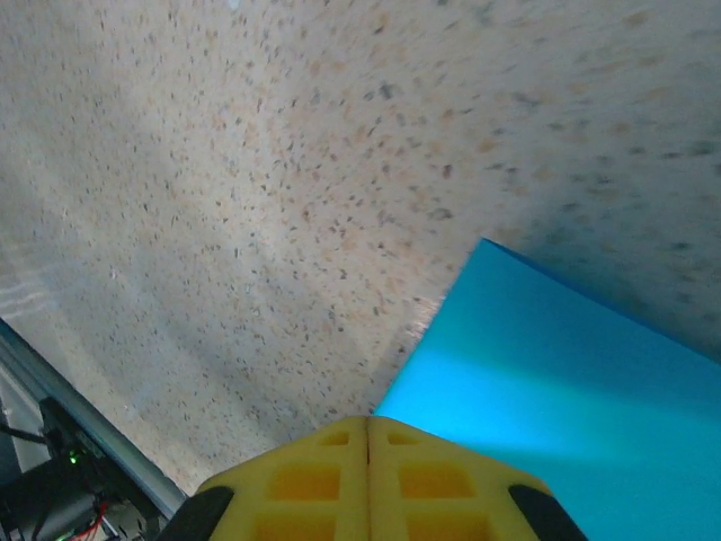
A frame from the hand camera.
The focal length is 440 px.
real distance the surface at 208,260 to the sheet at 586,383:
16 cm
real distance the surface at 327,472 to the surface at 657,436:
8 cm
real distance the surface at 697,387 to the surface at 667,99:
6 cm
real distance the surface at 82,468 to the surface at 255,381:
27 cm
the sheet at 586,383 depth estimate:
11 cm
